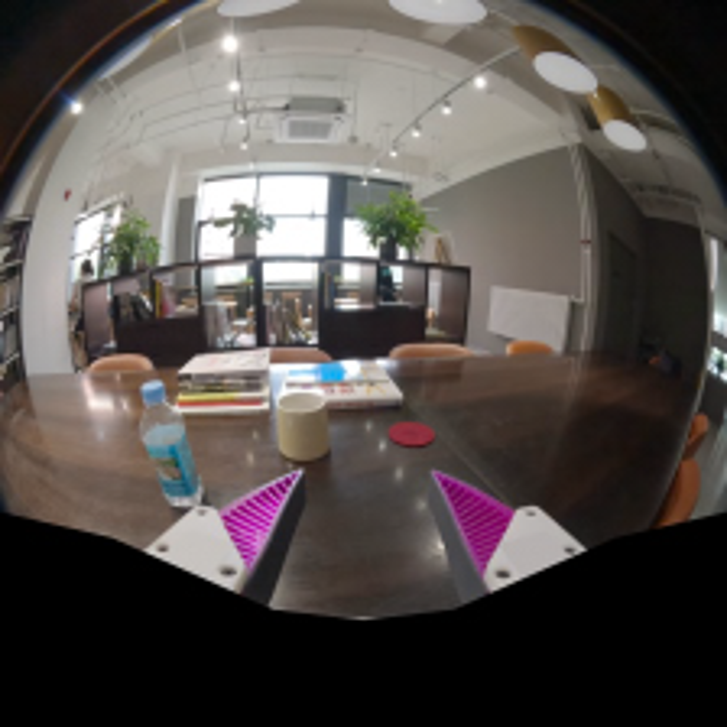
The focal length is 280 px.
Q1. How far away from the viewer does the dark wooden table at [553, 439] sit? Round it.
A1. 48 cm.

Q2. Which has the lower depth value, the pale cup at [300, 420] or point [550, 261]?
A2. The pale cup at [300, 420].

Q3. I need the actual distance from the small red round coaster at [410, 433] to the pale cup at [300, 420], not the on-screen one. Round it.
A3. 22 cm.

